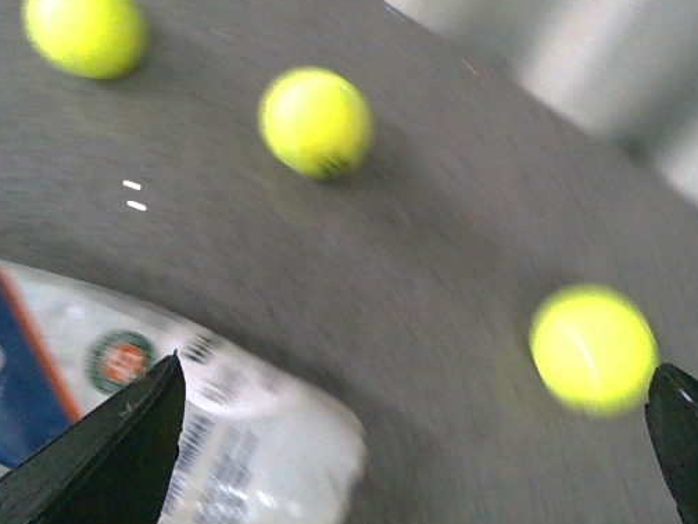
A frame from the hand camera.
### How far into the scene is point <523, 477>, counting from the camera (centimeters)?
Roughly 31.3 centimeters from the viewpoint.

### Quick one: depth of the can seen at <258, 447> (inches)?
I'd estimate 9.2 inches.

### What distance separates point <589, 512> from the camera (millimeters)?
It's 309 millimeters away.

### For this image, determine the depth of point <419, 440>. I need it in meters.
Roughly 0.312 meters.

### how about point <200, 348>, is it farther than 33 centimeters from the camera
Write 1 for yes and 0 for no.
0

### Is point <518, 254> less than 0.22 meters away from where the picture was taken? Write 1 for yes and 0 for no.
0

